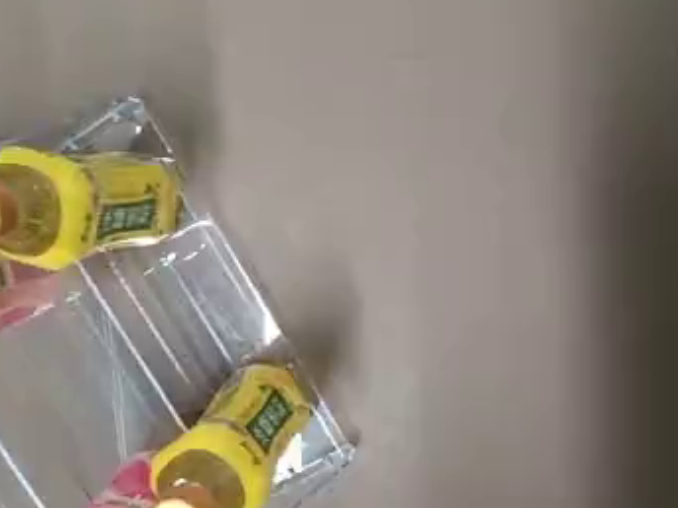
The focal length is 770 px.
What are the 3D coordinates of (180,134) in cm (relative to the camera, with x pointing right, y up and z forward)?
(-11.6, 8.6, 58.2)

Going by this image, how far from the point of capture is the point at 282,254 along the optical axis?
0.581 meters

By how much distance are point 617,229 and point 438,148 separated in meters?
0.141

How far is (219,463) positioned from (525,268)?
269 millimetres

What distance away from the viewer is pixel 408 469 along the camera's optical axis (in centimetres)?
58.3

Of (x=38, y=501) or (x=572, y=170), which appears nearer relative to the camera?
(x=572, y=170)

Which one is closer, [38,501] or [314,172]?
[314,172]

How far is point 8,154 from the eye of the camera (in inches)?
16.74

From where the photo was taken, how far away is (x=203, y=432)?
0.426 meters

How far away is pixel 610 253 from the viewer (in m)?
0.547

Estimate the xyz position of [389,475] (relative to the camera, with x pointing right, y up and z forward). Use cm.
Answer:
(3.9, -17.5, 58.6)

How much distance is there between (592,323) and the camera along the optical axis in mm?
553

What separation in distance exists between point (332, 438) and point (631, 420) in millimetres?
229

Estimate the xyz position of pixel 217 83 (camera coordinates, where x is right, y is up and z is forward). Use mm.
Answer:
(-87, 121, 574)

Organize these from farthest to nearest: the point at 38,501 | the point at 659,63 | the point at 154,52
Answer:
the point at 38,501 → the point at 154,52 → the point at 659,63

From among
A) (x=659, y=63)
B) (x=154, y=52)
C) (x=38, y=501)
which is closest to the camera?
(x=659, y=63)

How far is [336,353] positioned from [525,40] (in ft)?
0.856

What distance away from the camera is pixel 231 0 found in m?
0.568

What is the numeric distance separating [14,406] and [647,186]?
1.701 ft

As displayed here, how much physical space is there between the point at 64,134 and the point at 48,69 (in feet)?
0.156

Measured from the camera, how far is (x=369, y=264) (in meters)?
0.572

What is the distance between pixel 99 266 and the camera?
0.598 m

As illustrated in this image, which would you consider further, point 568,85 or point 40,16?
point 40,16
